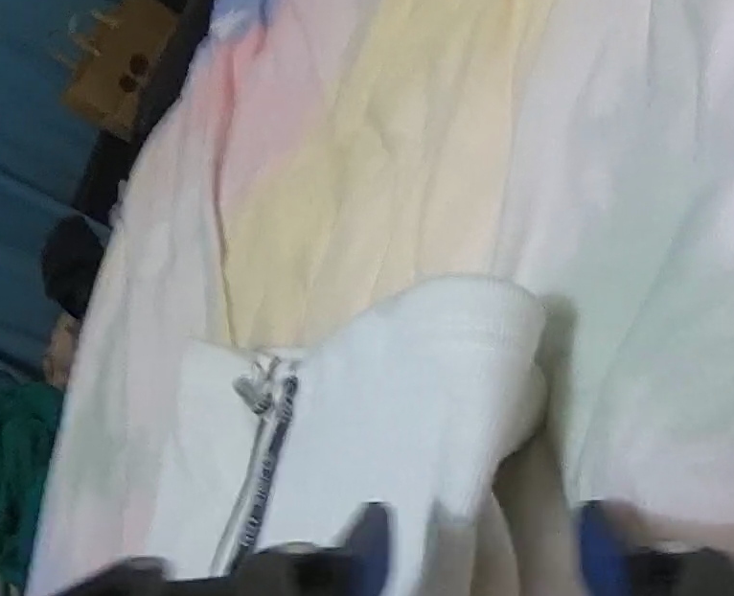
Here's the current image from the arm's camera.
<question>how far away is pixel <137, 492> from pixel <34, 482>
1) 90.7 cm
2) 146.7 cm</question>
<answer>1</answer>
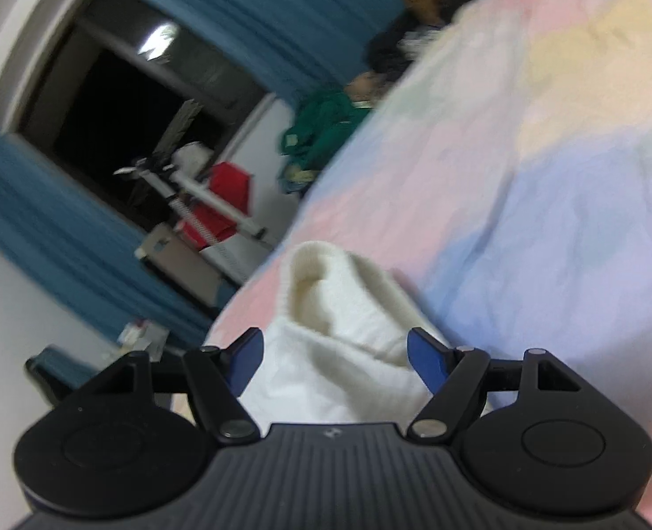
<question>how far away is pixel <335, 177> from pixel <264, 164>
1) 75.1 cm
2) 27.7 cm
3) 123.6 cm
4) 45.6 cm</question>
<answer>3</answer>
